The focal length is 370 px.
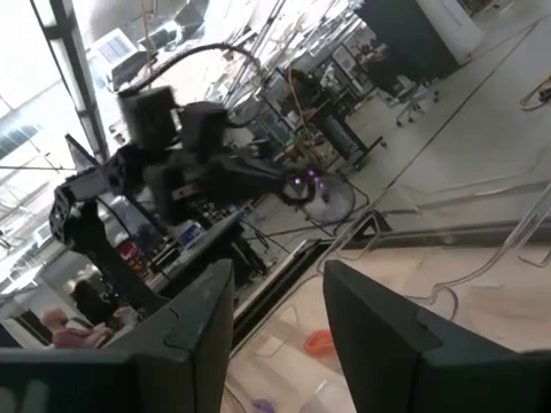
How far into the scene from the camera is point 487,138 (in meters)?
3.183

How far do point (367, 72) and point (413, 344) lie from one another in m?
5.034

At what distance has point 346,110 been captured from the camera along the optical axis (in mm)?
4698

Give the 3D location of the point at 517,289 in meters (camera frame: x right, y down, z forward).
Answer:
(0.232, 0.080, 0.377)

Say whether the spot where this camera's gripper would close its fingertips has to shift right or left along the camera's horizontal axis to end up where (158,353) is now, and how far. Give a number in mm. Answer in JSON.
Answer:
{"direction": "left", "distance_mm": 19}

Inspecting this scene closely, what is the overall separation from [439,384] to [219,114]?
389 millimetres

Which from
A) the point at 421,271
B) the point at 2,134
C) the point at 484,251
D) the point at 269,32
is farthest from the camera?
the point at 269,32

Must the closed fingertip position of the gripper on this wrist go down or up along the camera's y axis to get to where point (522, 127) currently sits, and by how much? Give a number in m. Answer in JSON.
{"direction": "up", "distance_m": 0.604}

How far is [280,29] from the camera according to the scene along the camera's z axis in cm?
447.6

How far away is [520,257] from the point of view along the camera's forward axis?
409mm

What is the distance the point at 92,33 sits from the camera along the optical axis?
325.6 centimetres

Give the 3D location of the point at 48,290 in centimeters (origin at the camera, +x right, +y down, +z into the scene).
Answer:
(-234.2, 87.1, 363.1)

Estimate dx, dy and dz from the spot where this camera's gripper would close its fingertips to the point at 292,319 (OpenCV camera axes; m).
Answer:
(0.027, 0.184, 0.564)

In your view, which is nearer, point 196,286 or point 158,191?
point 196,286

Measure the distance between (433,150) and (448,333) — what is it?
412.1cm

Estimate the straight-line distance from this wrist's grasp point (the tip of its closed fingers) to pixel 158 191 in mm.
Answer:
310

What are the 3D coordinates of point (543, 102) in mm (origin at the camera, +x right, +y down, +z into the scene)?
(2042, -796, 3021)

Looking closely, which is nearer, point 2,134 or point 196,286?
point 196,286

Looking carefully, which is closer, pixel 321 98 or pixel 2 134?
pixel 2 134

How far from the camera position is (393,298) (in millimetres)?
81

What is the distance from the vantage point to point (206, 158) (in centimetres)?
41.6

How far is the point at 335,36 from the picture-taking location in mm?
4590

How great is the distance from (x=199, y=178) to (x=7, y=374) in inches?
14.46

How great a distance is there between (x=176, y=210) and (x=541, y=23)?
5213mm

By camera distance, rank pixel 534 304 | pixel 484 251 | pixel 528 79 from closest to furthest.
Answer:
pixel 534 304 < pixel 484 251 < pixel 528 79

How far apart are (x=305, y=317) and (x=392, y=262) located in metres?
0.171

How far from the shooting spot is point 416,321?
0.070m
